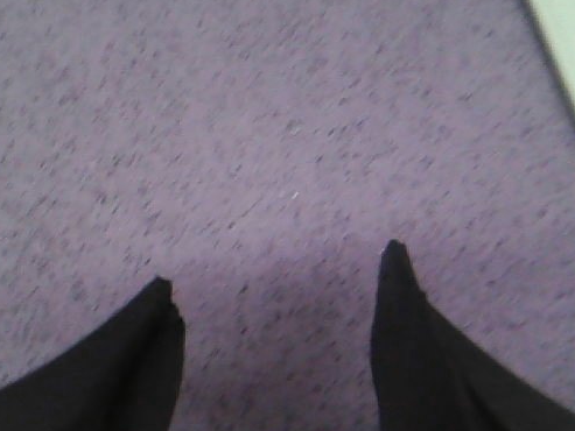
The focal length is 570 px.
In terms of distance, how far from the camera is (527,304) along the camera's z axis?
0.266m

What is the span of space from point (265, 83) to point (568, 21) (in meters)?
0.176

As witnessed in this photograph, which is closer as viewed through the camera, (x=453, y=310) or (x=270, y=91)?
(x=453, y=310)

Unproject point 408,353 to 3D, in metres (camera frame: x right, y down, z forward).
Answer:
(0.022, 0.025, 0.105)

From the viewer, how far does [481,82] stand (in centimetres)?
31.0

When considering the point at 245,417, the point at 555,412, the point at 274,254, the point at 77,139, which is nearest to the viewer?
the point at 555,412

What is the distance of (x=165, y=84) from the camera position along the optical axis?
0.311 meters

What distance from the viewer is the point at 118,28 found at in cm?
32.4

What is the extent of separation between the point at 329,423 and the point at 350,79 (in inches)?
6.91

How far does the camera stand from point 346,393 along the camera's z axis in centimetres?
25.2

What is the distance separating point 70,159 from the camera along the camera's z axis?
0.296 metres

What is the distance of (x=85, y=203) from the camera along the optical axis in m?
0.287

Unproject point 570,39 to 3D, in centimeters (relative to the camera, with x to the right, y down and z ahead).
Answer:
(15.8, -9.9, 31.9)

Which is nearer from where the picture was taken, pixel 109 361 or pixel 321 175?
pixel 109 361

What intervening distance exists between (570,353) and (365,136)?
0.455 ft

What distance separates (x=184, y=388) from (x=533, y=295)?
0.164m

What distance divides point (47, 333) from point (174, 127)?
118 millimetres

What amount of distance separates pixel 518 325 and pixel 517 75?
0.451 ft

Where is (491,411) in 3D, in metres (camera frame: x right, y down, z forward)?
(0.026, 0.025, 0.075)

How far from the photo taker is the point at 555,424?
0.072 meters

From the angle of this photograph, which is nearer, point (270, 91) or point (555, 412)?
point (555, 412)

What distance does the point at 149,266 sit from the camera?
274 mm

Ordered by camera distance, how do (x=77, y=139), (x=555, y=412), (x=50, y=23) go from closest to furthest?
(x=555, y=412)
(x=77, y=139)
(x=50, y=23)
